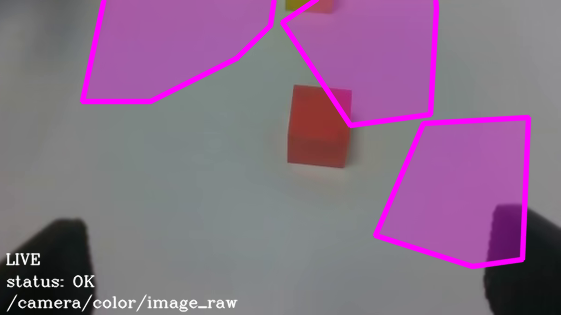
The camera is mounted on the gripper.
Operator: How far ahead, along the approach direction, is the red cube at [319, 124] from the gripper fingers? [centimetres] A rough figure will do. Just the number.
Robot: 23
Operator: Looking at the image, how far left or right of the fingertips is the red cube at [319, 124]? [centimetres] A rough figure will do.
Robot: 4 to the right
